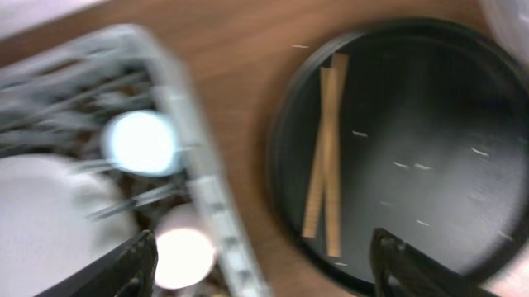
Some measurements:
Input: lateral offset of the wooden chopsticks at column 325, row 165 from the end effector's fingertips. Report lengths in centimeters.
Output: right by 7.9 centimeters
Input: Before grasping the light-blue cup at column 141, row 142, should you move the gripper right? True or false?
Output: false
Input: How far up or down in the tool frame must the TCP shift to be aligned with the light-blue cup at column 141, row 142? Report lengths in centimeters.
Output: down by 3.1 centimeters
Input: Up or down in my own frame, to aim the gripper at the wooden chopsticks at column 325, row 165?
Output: down
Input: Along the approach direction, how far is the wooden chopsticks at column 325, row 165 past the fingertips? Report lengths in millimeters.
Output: 233 millimeters
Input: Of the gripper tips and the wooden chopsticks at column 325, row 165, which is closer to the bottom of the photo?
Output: the gripper tips
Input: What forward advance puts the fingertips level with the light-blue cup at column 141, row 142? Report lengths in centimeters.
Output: 15.5 centimeters
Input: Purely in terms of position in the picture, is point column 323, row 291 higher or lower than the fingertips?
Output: lower
